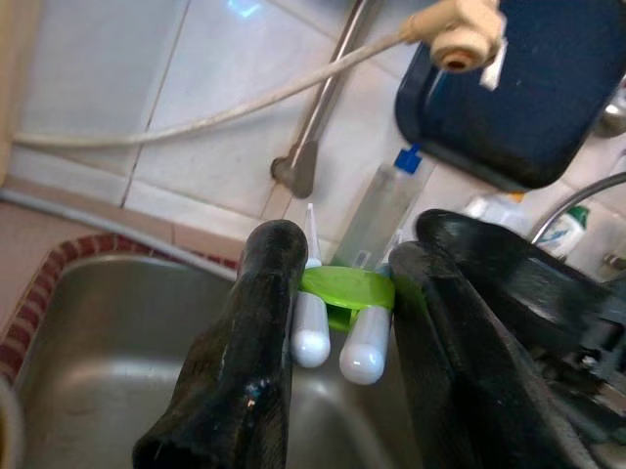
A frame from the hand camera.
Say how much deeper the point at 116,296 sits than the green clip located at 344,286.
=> My estimate is 11.6 inches.
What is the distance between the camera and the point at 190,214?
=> 19.2 inches from the camera.
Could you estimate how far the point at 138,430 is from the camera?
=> 15.6 inches.
